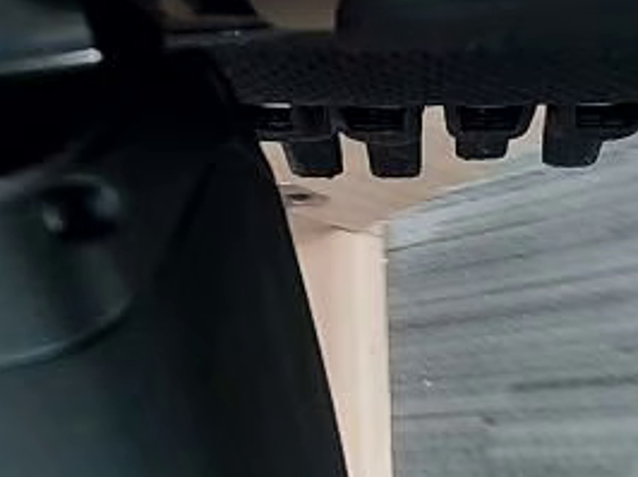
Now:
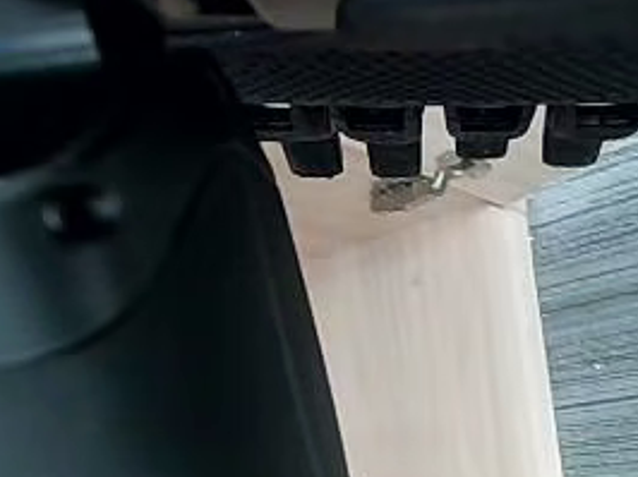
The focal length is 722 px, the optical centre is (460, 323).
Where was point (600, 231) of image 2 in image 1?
[440, 261]
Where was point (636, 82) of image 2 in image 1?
on the gripper
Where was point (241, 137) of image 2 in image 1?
on the gripper
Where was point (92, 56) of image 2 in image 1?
on the gripper
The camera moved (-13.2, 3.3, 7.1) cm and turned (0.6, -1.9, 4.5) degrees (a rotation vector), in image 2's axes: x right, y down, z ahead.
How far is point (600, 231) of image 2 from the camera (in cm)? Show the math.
Match in image 1: (440, 261)
Lens distortion: small
Corrected for the turn = (440, 261) rotated by (-0.6, 1.9, -4.5) degrees = (459, 269)
Disparity in x = 459 − 600 = -141 px
Pixels from centre = 459 − 460 = -1 px
Depth = (focal length × move right − pixels from centre × move ahead) / disparity = (722 × (-13.2) − (-1) × 7.1) / (-141) = (-9530.4 − (-7.1)) / (-141) = -9523.3 / (-141) = 67.5 cm
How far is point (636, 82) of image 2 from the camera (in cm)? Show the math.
Match in image 1: it moves with the camera, so can't triangulate
Depth by eye ≈ 8.0 cm
